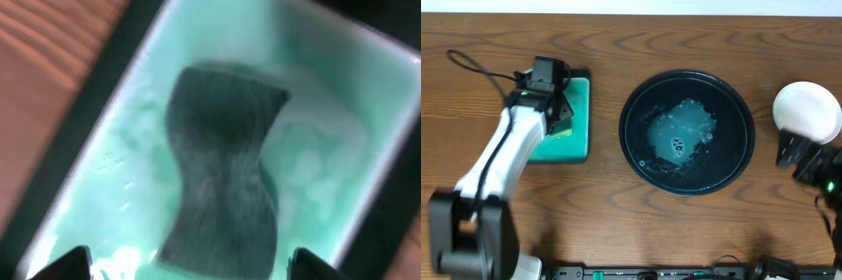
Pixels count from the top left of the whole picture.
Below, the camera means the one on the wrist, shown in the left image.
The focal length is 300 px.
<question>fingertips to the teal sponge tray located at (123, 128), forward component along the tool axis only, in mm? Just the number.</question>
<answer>110</answer>
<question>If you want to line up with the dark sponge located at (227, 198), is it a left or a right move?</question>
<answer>right</answer>
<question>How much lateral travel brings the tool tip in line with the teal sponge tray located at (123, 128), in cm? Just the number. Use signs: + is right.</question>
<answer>-4.2</answer>
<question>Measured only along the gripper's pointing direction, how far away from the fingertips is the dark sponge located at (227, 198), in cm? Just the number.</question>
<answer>6.5</answer>
